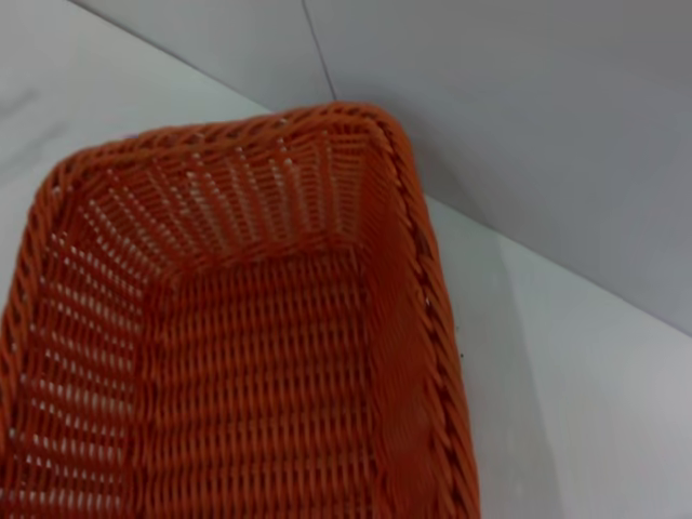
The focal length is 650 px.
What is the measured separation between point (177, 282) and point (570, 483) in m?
0.267

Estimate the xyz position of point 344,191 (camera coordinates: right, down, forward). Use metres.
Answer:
(-0.005, -0.041, 0.386)

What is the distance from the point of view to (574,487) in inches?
12.72

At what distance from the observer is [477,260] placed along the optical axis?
0.397 metres

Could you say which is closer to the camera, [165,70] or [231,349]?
[231,349]

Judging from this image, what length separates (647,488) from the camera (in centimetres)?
31.8

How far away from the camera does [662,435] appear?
0.330m

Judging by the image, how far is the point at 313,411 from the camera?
376 mm

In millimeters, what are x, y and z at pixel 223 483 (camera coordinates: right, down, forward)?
(-72, 123, 363)

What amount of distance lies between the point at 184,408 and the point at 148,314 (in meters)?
0.070

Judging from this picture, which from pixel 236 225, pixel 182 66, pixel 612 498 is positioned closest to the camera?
pixel 612 498

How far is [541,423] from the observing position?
34.1 centimetres

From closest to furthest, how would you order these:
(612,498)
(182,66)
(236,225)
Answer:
(612,498) < (236,225) < (182,66)

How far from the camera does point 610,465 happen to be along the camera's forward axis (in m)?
0.326

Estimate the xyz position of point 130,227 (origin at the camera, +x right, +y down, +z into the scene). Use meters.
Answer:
(-0.136, -0.020, 0.402)

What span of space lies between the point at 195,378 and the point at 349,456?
0.356ft

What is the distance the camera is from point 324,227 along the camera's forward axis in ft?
1.361

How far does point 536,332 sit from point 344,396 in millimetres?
114

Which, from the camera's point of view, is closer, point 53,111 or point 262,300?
point 262,300

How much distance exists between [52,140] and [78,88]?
0.061 meters

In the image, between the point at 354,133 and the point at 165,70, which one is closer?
the point at 354,133

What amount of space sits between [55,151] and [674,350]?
1.549 feet

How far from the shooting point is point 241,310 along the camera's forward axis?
417 millimetres
